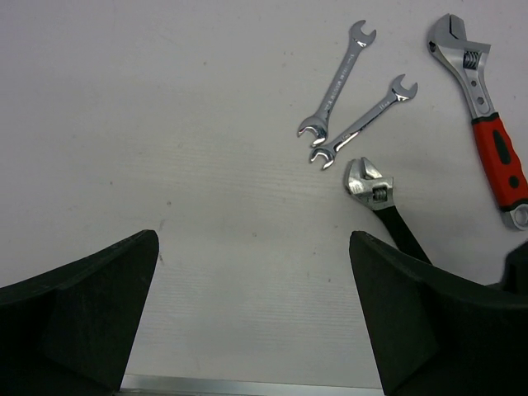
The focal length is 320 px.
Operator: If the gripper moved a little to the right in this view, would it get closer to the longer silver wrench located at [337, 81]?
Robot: yes
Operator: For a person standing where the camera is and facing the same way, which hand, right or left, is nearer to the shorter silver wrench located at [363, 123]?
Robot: right
